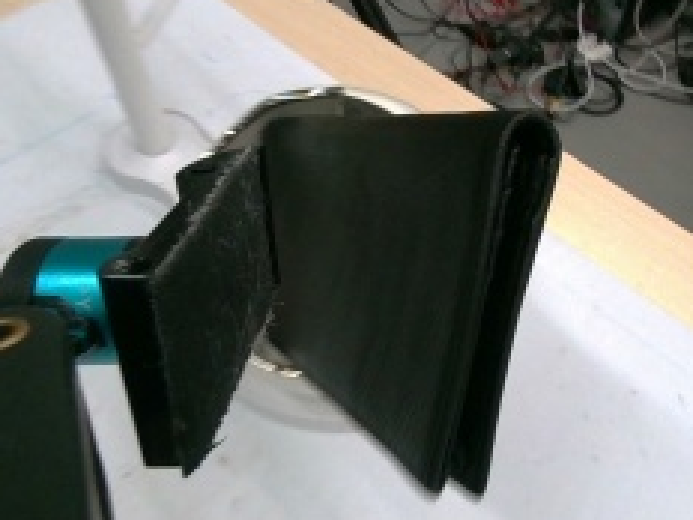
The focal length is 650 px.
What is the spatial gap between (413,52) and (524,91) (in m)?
0.28

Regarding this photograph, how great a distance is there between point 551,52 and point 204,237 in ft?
4.92

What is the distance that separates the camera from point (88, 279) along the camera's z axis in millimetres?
87

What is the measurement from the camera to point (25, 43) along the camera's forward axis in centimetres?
47.7

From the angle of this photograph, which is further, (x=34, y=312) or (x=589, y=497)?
(x=589, y=497)

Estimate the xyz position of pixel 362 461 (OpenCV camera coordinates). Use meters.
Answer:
(0.009, 0.092, 0.304)

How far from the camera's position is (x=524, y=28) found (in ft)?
4.79

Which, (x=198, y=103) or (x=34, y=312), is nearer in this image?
(x=34, y=312)

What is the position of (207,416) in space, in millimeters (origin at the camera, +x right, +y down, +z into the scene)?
(-18, 20, 89)

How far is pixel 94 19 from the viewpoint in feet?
1.06

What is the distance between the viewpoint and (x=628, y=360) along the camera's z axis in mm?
324

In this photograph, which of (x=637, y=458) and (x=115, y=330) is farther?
(x=637, y=458)

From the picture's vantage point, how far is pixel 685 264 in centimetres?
36.5

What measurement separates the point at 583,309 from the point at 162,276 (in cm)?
30.5

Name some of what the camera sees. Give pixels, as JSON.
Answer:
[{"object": "wallet", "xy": [419, 300]}]

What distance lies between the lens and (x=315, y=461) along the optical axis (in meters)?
0.31

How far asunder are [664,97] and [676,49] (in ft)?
0.56

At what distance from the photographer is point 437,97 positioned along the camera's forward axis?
0.46 m
